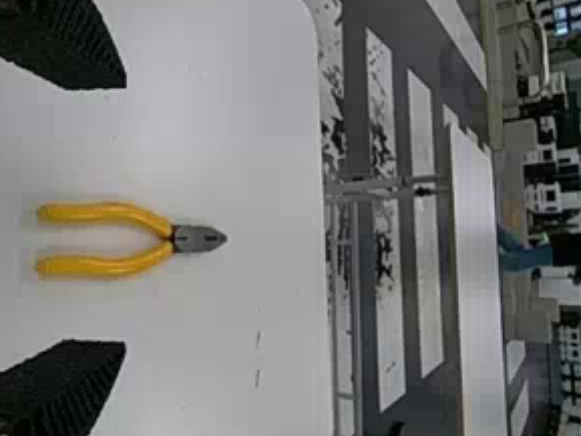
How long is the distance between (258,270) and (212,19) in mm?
241

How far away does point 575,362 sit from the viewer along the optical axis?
410.28 inches

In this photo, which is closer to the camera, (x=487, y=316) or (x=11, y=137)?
(x=11, y=137)

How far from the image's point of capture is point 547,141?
7.879m

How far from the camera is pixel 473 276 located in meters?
1.226

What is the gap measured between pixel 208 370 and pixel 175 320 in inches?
2.28

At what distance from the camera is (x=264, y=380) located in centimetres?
42.8

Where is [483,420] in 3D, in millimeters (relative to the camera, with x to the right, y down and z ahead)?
(536, 565, 1210)

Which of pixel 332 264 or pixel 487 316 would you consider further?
pixel 332 264

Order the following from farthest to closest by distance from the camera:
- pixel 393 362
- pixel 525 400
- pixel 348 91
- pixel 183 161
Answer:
pixel 525 400 > pixel 393 362 > pixel 348 91 > pixel 183 161

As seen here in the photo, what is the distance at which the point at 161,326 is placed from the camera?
33.1cm

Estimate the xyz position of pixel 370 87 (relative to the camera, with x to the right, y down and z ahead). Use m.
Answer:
(0.479, -0.782, 2.596)

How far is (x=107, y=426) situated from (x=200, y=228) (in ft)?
0.509

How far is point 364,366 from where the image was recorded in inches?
88.82

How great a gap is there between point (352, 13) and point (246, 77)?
2.285 meters

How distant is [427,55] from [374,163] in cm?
162.6

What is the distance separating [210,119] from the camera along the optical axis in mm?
389

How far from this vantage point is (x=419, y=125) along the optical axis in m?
3.309

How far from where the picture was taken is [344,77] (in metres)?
2.313

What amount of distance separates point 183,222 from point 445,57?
4375 mm

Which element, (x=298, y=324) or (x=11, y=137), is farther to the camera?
(x=298, y=324)

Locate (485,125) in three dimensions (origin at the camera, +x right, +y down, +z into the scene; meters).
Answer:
(2.511, -1.195, 5.602)

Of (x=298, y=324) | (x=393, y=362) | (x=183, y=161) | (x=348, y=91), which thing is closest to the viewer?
(x=183, y=161)
